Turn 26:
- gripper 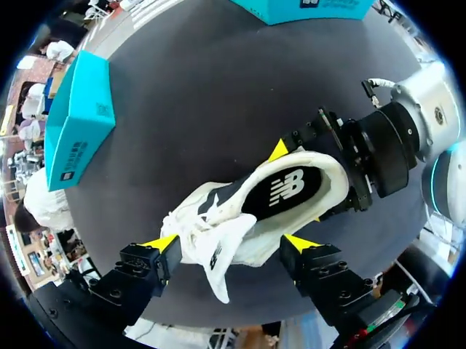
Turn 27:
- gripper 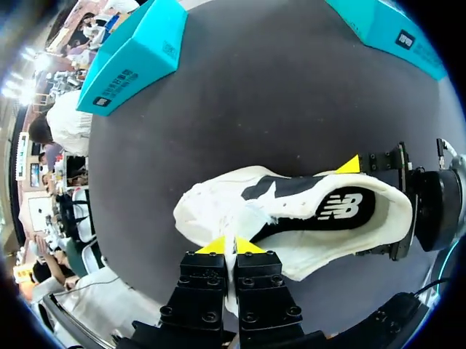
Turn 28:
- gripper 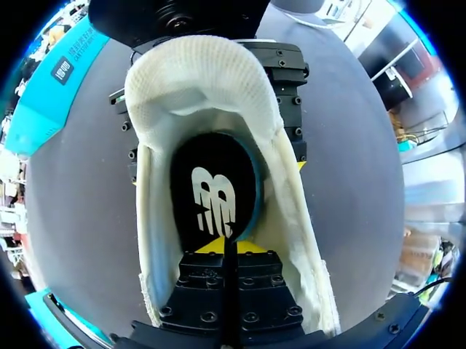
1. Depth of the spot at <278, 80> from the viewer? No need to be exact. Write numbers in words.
Three inches
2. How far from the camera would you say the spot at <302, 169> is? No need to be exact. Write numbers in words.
Six inches
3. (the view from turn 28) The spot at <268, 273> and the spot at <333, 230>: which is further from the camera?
The spot at <333, 230>
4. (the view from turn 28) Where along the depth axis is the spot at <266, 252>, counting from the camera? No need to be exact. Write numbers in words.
Three inches
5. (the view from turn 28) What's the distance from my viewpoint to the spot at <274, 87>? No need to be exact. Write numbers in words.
Three inches
